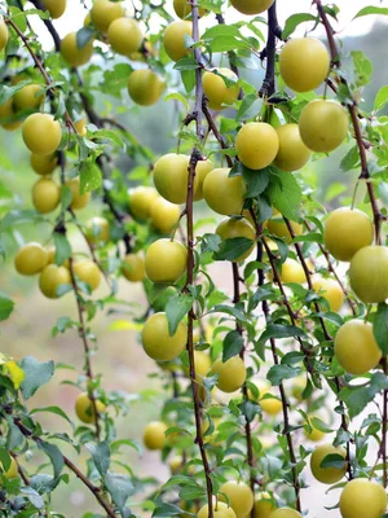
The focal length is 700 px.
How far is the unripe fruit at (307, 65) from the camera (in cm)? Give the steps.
Endpoints: (304, 37), (304, 92)
True size ≈ 3.0 cm
Size in the image = 92 − 37 = 55 px
Depth = focal length × true size / size in the image = 700 × 3.0 / 55 = 38.2 cm
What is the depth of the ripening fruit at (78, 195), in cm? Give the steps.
Endpoints: (78, 178), (78, 210)
True size ≈ 3.4 cm
Size in the image = 210 − 178 = 32 px
Depth = focal length × true size / size in the image = 700 × 3.4 / 32 = 74.4 cm
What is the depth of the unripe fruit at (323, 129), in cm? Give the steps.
Endpoints: (323, 99), (323, 153)
True size ≈ 2.9 cm
Size in the image = 153 − 99 = 54 px
Depth = focal length × true size / size in the image = 700 × 2.9 / 54 = 37.6 cm
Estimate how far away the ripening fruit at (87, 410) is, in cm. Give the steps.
Endpoints: (77, 397), (104, 411)
True size ≈ 3.2 cm
Size in the image = √((104 − 77)² + (411 − 397)²) = 30 px
Depth = focal length × true size / size in the image = 700 × 3.2 / 30 = 74.7 cm
